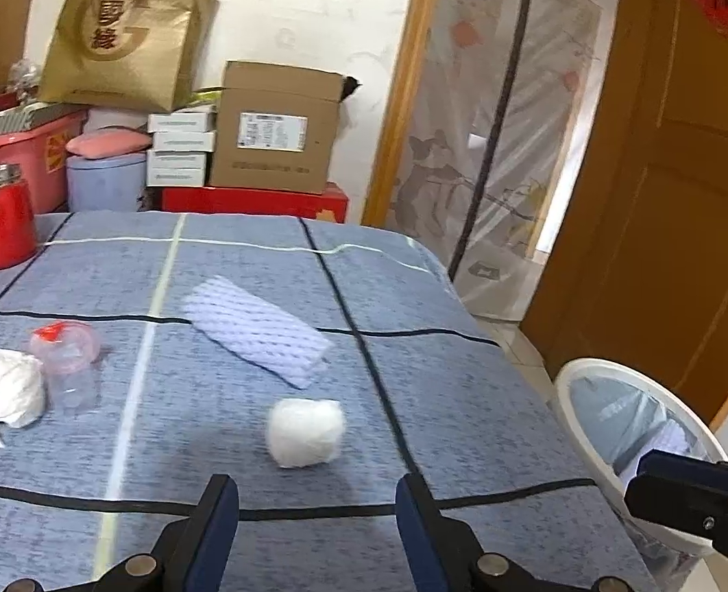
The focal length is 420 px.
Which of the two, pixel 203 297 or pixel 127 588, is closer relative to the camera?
pixel 127 588

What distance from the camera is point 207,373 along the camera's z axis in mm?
248

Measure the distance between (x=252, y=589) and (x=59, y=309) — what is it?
26.2 centimetres

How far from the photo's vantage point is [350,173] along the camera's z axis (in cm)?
103.4

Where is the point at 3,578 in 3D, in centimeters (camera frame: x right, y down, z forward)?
(-14.5, 10.6, 9.2)

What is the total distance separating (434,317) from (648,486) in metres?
0.264

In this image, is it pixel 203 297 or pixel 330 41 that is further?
pixel 330 41

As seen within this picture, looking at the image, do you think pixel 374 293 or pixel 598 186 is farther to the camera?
pixel 598 186

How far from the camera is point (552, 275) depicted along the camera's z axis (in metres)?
1.517

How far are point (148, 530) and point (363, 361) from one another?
0.616ft

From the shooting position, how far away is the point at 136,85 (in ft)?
2.096

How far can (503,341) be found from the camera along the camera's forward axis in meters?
1.550

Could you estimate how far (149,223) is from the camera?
1.481 ft

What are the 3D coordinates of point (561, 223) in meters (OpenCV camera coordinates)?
(0.760, -0.304, 1.490)

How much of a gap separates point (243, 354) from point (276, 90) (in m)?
0.668

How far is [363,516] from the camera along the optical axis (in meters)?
0.179

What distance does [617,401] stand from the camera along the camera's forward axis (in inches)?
15.88
